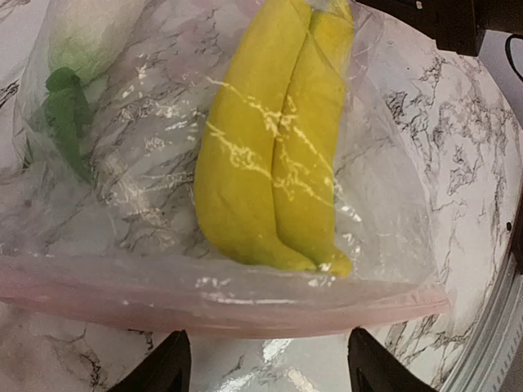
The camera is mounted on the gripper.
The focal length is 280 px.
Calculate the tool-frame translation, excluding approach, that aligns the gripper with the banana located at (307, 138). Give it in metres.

0.019 to the right, 0.061 up

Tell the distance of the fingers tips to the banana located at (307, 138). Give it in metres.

0.096

